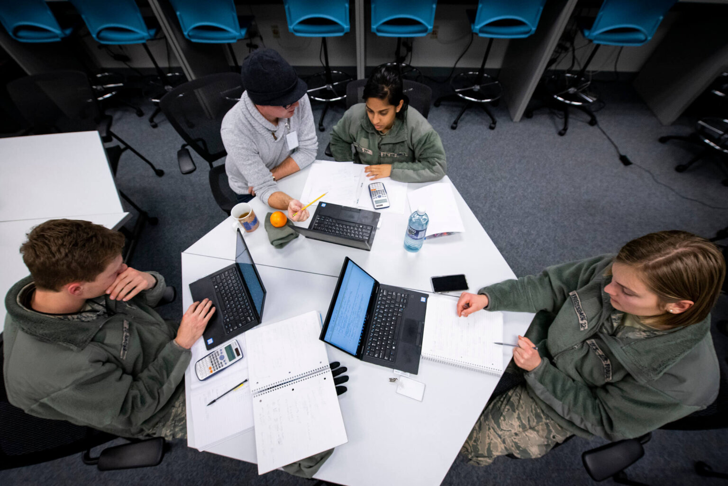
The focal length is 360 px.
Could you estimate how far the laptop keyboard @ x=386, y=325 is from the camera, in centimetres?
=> 119.6 cm
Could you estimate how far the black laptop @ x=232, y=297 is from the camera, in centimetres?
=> 126.8 cm
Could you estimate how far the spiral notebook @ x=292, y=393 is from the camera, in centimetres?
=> 109.0 cm
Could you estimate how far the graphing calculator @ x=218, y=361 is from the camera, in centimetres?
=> 115.4 cm
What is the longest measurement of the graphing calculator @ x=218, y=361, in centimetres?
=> 16.4 cm
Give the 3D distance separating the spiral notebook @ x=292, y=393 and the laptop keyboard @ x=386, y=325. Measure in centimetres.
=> 36.3 cm
